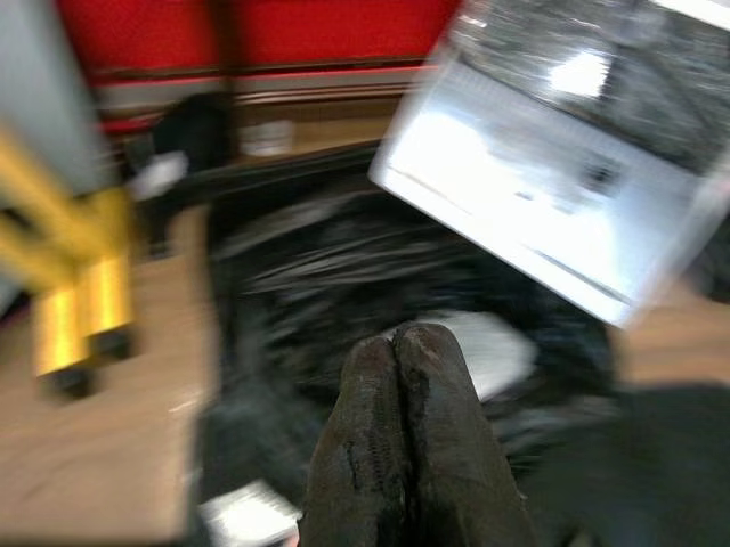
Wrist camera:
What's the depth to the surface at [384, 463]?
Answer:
Approximately 0.063 m.
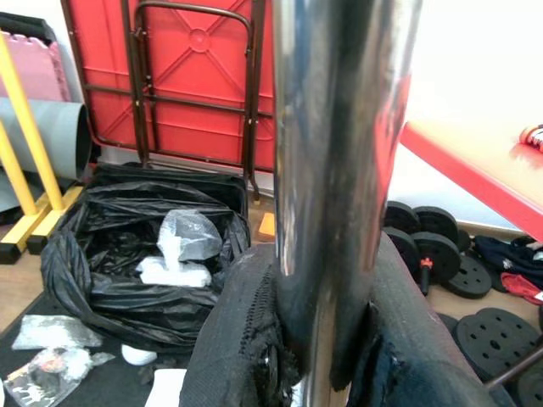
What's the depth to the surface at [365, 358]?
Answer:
Approximately 0.064 m.
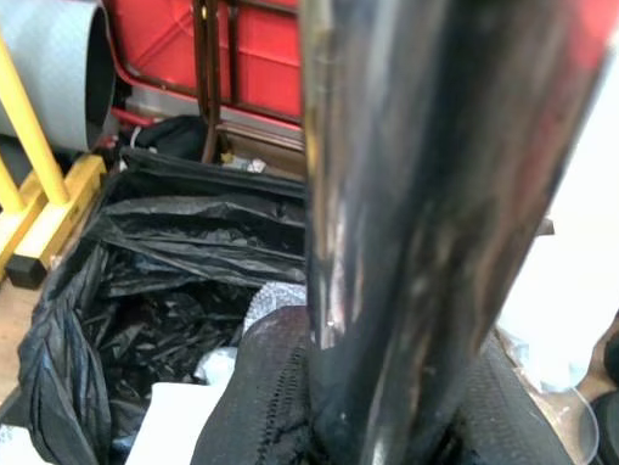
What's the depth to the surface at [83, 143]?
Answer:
Approximately 0.935 m.
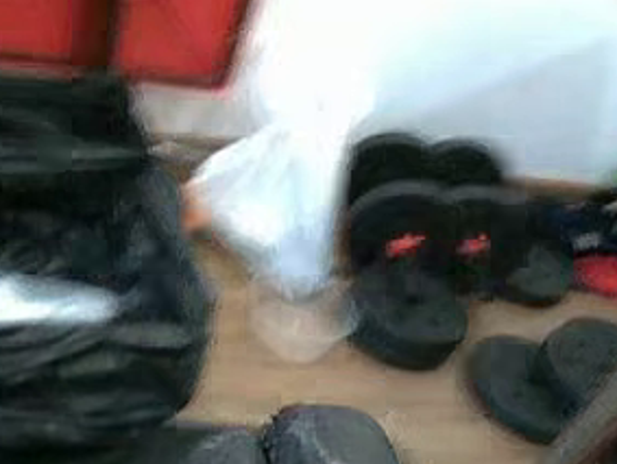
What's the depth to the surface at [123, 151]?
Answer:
Approximately 1.093 m.
